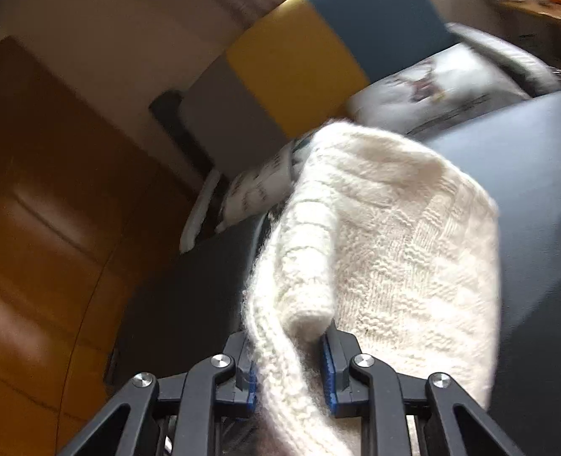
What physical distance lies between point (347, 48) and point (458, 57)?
0.367 meters

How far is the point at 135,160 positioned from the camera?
139.3cm

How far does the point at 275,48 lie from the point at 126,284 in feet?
4.023

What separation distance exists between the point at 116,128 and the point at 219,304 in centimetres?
148.5

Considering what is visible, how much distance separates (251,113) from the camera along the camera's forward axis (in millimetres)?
964

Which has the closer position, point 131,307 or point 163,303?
point 163,303

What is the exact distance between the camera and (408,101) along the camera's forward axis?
583 mm

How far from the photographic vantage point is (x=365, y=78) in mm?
754

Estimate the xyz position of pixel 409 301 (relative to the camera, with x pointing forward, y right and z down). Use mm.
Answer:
(137, 78, 43)

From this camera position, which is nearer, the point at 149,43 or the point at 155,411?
the point at 155,411

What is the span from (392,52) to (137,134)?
4.857 feet

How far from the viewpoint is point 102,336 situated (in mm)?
900

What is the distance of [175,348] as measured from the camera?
516 mm

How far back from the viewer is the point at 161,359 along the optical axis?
52.9cm

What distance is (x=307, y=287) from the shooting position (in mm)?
94

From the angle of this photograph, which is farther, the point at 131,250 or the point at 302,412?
the point at 131,250

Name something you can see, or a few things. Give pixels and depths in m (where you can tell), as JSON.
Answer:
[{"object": "sweater", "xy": [381, 251], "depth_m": 0.149}, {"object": "wooden wardrobe", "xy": [31, 242]}]

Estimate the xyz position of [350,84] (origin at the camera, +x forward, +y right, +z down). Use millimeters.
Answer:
(784, 237, -506)
